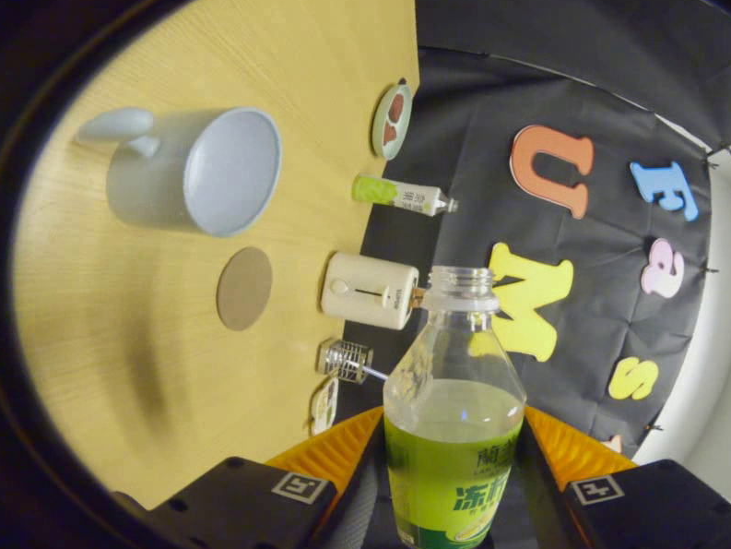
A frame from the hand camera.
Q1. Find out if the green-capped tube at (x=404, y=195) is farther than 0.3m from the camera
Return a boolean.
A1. True

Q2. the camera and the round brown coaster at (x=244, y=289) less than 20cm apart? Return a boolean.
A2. False

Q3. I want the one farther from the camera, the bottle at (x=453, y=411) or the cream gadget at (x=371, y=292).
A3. The cream gadget

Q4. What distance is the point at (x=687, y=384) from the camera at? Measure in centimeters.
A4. 63.3cm

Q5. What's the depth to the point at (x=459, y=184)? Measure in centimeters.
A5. 75.6cm

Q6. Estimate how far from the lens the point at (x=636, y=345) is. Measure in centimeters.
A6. 69.1cm

